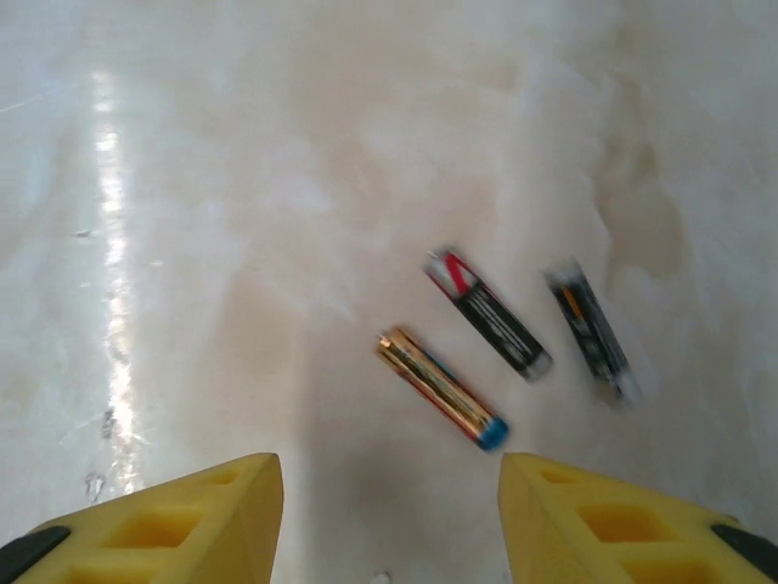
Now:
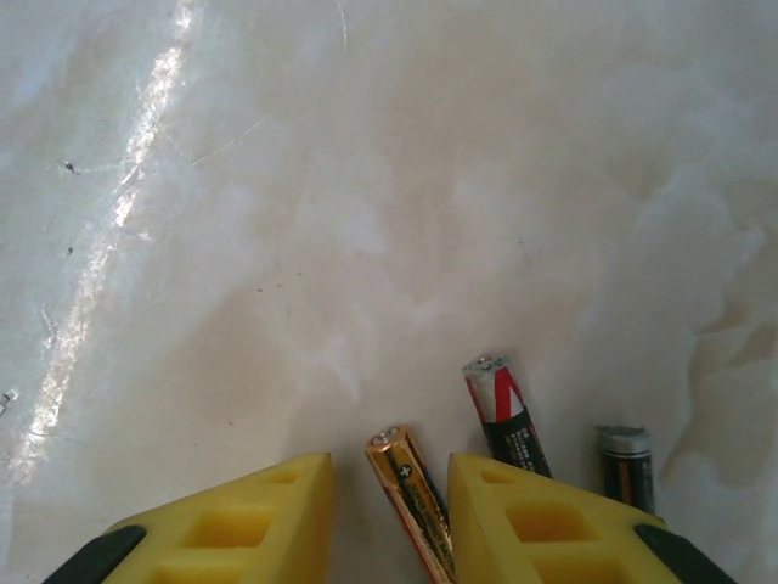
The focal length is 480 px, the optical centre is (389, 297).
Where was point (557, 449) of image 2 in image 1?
[518, 301]
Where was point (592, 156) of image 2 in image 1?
[459, 74]
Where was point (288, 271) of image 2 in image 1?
[269, 247]
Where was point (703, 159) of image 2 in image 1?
[545, 43]
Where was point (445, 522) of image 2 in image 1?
[454, 383]
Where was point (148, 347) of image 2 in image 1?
[191, 340]
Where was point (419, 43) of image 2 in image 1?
[297, 42]
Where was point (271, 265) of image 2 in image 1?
[255, 248]
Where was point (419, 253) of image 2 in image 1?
[358, 197]
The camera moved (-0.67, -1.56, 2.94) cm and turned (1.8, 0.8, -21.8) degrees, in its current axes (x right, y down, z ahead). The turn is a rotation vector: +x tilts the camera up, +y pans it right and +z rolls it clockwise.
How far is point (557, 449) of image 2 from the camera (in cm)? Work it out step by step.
Same point in image 1: (518, 301)
Lens distortion: small
Corrected for the turn = (518, 301) rotated by (-1.8, -0.8, 21.8) degrees = (498, 362)
Shift in y = 362 - 449 = -87 px
Pixels from centre = 362 - 297 = 65 px
Depth = (focal length * move down - pixels from centre * move ahead) / shift = (480 * (-1.56) - 65 * 2.94) / (-87) = (-748.8 - 191.1) / (-87) = -939.9 / (-87) = 10.8 cm
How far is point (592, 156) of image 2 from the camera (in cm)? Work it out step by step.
Same point in image 1: (459, 74)
Lens distortion: small
Corrected for the turn = (459, 74) rotated by (-1.8, -0.8, 21.8) degrees = (525, 132)
Shift in x = 525 - 592 = -67 px
Pixels from centre = 525 - 389 = 136 px
Depth = (focal length * move right - pixels from centre * move ahead) / shift = (480 * (-0.67) - 136 * 2.94) / (-67) = (-321.6 - 399.84) / (-67) = -721.44 / (-67) = 10.8 cm
